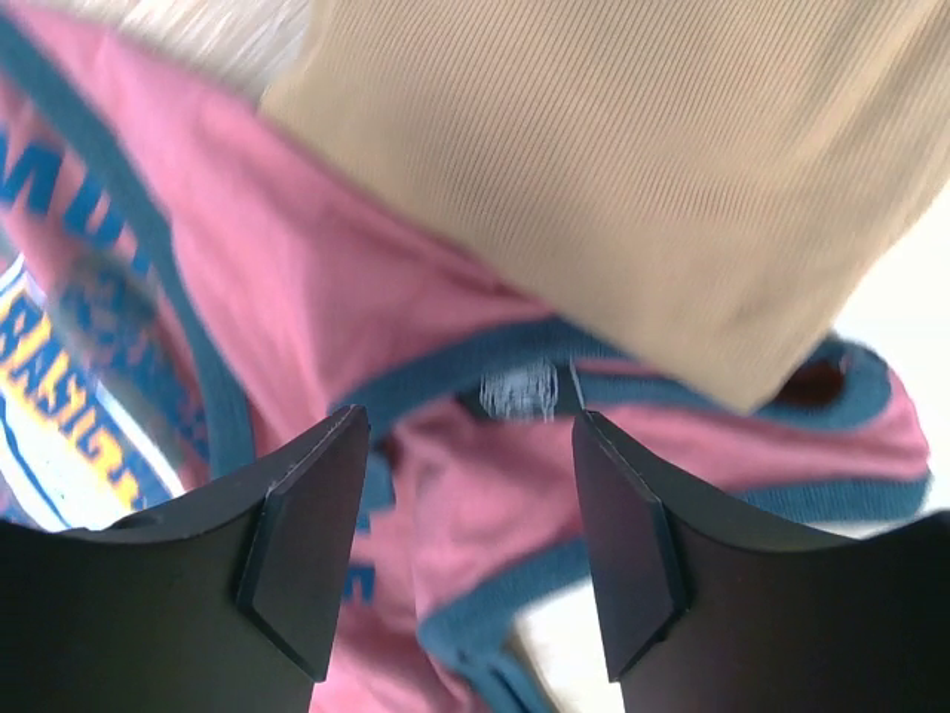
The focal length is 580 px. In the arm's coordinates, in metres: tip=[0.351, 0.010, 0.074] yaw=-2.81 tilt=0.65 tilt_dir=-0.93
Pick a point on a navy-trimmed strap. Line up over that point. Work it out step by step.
Navy-trimmed strap: at (37, 75)
Going straight down, the gripper lands at: (502, 374)
Error right in the picture ~ -0.177 m
Error up in the picture ~ 0.101 m
Picture right, in the arm's axes = (cos(yaw), sin(yaw)) = (cos(-2.81), sin(-2.81)) = (-0.946, -0.326)
Picture up, in the arm's axes = (-sin(yaw), cos(yaw)) = (0.326, -0.946)
Move = error right * picture right + error up * picture up = -0.177 * (-0.946, -0.326) + 0.101 * (0.326, -0.946) = (0.200, -0.038) m
Target = tip + move = (0.351, 0.010) + (0.200, -0.038) = (0.551, -0.028) m
Distance to move = sqrt(0.200**2 + (-0.038)**2) = 0.204 m
Lined up before the move (within 0.02 m)? 0.204 >= 0.02, so no
